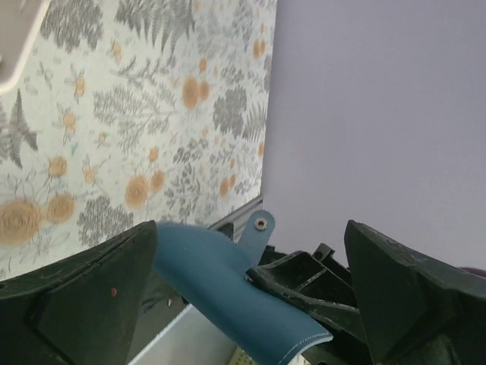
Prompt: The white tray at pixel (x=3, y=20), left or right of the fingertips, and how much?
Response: Left 14.6 centimetres.

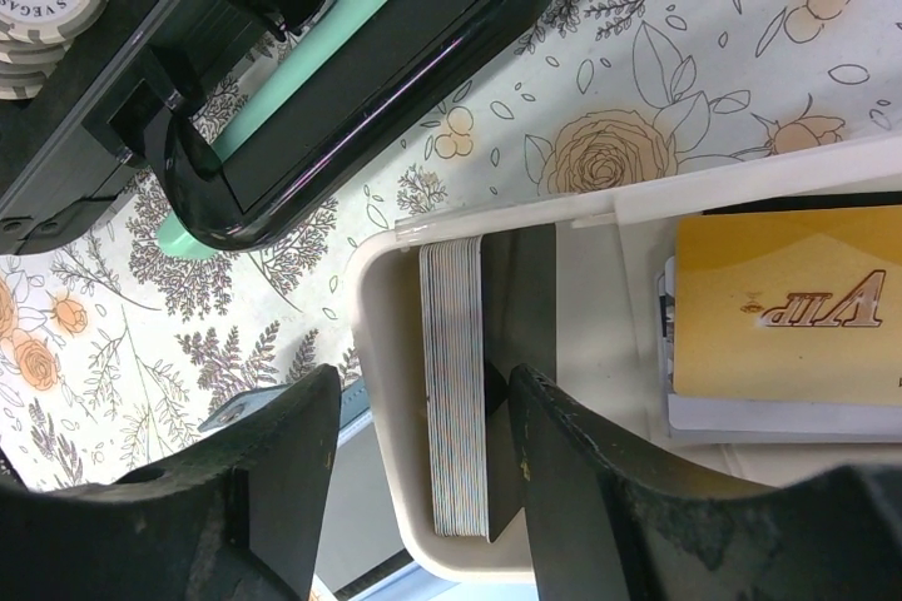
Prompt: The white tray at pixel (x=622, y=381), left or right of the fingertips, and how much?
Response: Right 6.7 centimetres.

